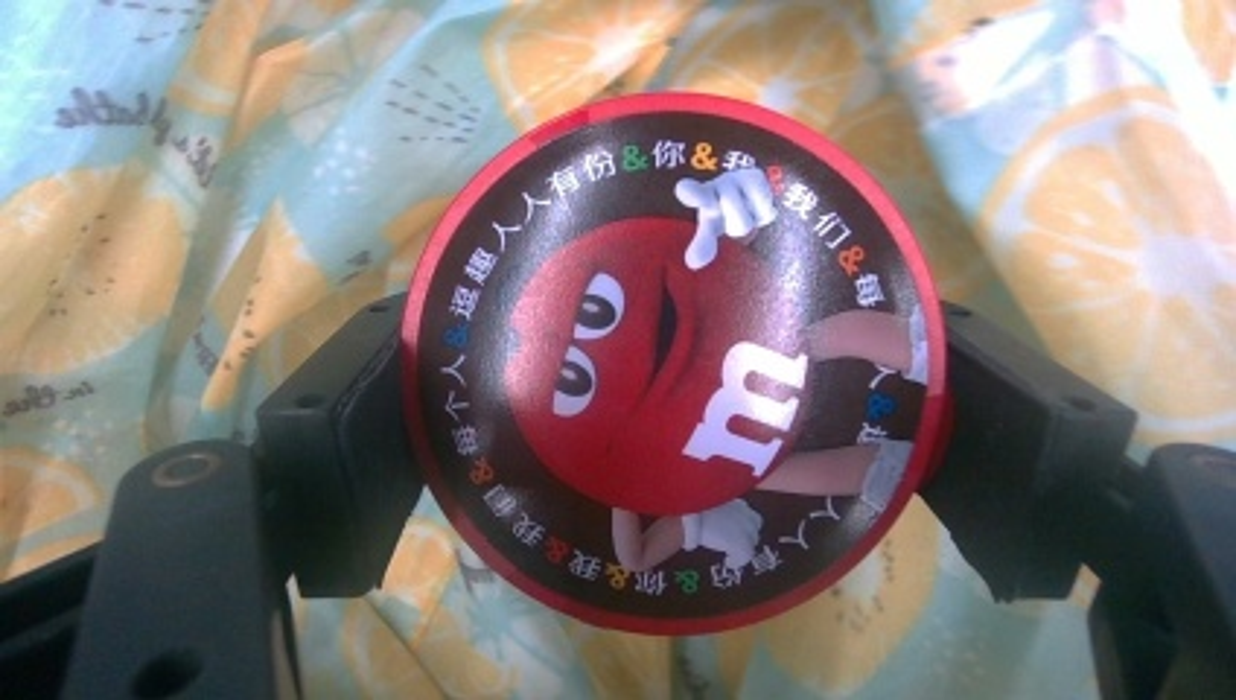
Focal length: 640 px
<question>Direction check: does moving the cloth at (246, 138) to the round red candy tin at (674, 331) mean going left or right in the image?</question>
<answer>Right.</answer>
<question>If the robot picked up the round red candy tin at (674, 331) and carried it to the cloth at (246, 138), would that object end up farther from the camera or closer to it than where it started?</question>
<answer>Farther.</answer>
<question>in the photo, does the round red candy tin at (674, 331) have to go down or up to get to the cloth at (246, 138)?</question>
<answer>Up.</answer>
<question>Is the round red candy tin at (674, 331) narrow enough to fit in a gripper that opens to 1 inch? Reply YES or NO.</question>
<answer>NO.</answer>
